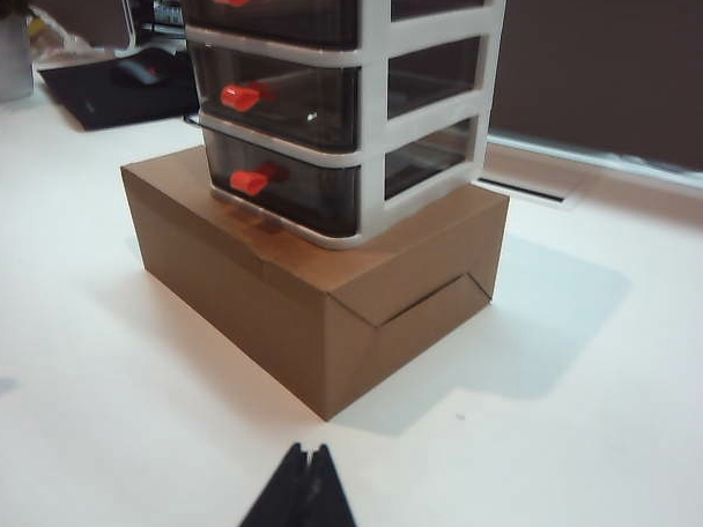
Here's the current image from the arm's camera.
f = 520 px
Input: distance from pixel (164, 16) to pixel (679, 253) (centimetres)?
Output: approx. 158.4 centimetres
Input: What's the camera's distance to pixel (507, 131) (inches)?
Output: approx. 27.8 inches
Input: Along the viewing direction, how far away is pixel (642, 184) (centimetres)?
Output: approx. 62.3 centimetres
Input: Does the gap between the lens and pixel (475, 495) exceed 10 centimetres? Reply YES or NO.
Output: YES
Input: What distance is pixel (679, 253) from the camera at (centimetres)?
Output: approx. 48.6 centimetres
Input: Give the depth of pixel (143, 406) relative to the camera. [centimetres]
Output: approx. 32.1 centimetres
